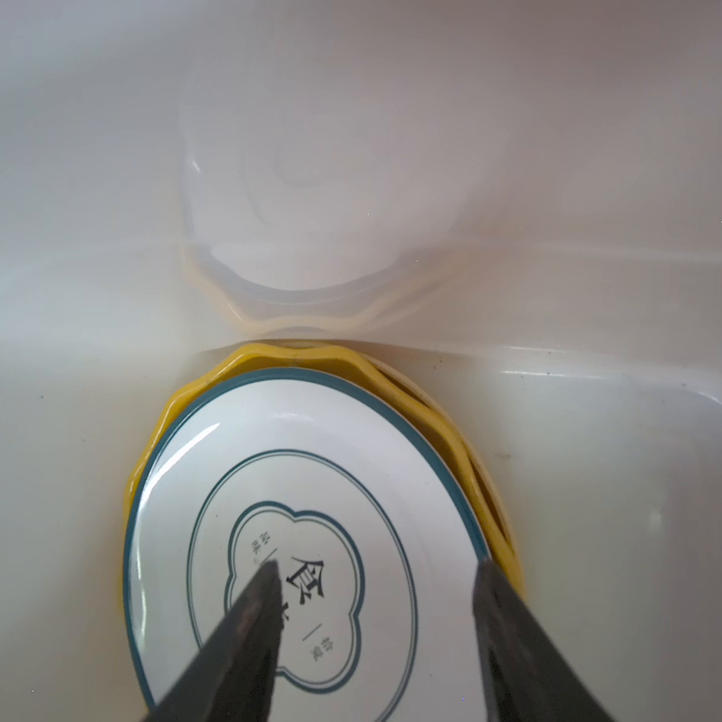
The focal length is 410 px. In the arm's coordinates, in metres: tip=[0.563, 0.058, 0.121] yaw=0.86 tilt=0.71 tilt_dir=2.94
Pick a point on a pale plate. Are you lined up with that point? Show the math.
Pale plate: pixel (289, 472)
Going straight down, the gripper lands at: (439, 521)
Offset right in the picture ≈ -0.071 m
Offset up in the picture ≈ 0.013 m
Picture right, in the arm's axes = (cos(yaw), sin(yaw)) = (cos(0.86), sin(0.86)) = (0.652, 0.758)
Picture up, in the arm's axes = (-sin(yaw), cos(yaw)) = (-0.758, 0.652)
Move = offset right × picture right + offset up × picture up = -0.071 × (0.652, 0.758) + 0.013 × (-0.758, 0.652) = (-0.056, -0.045) m
Target = tip + move = (0.563, 0.058) + (-0.056, -0.045) = (0.507, 0.013) m
Distance to move = √((-0.056)² + (-0.045)²) = 0.072 m
Lined up (within 0.02 m)? 0.072 ≥ 0.02, so no
